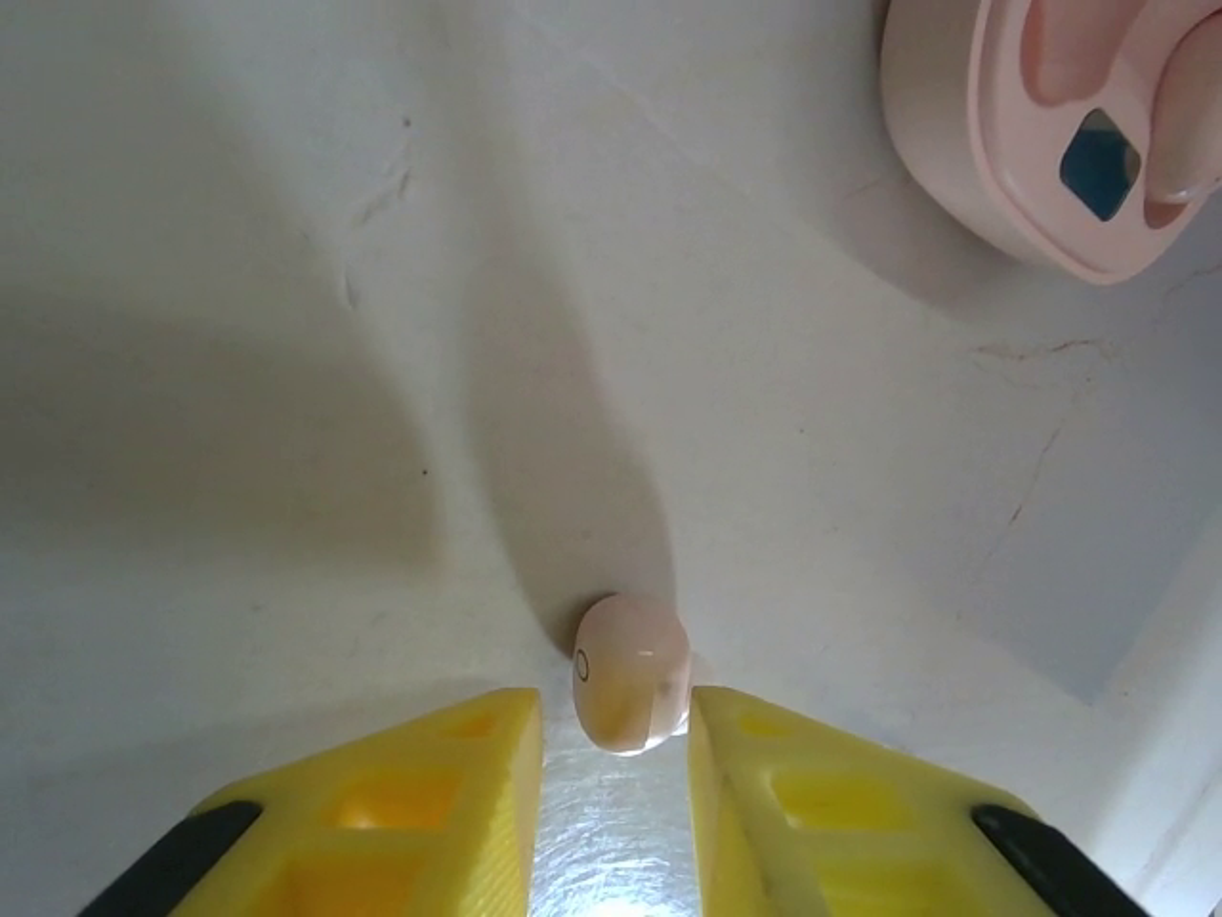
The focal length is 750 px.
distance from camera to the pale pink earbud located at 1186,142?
Roughly 9.1 centimetres.
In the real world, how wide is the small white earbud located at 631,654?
Roughly 1.5 centimetres.
